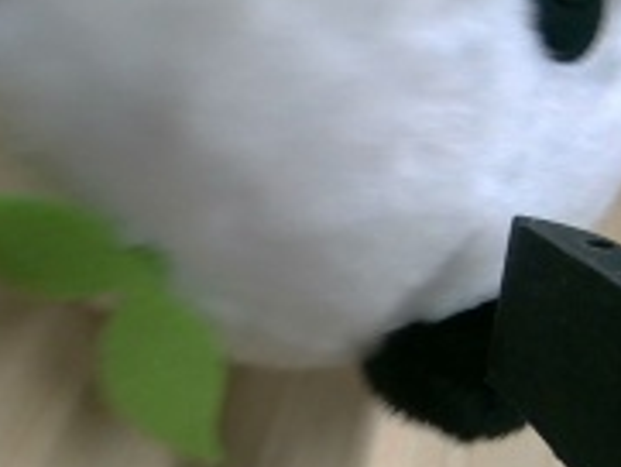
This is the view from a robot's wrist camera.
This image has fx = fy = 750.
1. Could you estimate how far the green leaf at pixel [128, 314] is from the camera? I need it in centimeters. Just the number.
10.1
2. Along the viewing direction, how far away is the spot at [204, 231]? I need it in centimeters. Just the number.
8.6
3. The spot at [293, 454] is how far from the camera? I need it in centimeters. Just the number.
15.0
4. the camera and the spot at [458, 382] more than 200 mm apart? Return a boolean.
false
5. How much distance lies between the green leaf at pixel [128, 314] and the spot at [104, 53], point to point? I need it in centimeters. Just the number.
3.6
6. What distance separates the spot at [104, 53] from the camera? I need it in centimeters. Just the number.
8.6
